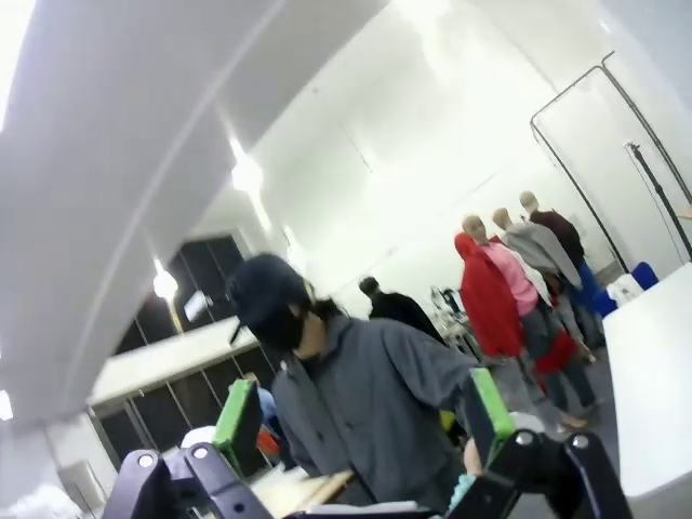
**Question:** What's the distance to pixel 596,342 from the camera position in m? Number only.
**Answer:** 2.85

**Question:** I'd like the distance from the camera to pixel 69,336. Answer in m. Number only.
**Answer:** 2.82

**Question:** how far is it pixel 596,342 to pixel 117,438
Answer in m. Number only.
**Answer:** 6.82

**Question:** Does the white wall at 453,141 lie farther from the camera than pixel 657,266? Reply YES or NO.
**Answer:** YES

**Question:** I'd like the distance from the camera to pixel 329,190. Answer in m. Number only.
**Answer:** 6.65

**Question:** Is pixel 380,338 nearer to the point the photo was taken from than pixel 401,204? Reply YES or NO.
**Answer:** YES

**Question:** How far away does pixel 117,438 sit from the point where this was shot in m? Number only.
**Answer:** 5.31

